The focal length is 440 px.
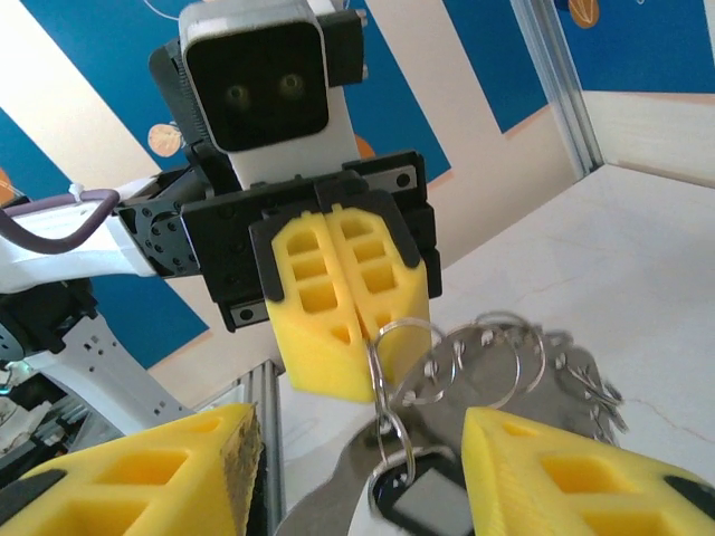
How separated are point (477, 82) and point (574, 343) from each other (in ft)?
1.527

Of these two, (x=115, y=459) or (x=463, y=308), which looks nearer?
(x=115, y=459)

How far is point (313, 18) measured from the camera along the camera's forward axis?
0.423 feet

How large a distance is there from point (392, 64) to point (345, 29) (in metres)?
0.621

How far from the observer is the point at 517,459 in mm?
68

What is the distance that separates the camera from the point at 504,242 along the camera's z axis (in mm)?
753

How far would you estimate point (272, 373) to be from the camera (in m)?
0.830

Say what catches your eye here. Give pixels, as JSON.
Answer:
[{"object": "key", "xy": [419, 506]}]

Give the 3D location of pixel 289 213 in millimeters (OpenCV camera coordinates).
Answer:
(-23, -19, 155)

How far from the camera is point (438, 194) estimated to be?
803mm

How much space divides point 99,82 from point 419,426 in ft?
2.365

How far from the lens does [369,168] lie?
181 millimetres

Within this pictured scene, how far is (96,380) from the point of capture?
43.2cm

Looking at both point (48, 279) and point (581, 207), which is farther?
point (581, 207)

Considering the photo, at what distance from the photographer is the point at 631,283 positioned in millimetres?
539

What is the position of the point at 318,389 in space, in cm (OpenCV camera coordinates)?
(-1.1, 3.6, 13.1)

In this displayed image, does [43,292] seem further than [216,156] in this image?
Yes

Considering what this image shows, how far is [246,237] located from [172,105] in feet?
0.372
